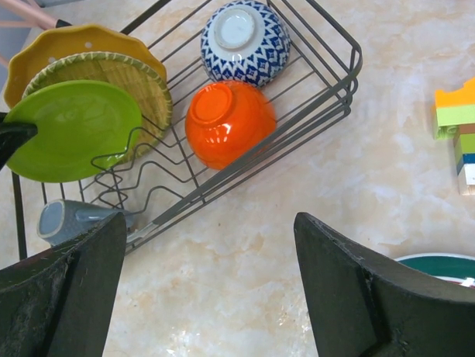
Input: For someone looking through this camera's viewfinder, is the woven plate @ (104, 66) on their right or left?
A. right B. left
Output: B
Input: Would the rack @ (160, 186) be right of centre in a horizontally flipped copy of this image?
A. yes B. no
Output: A
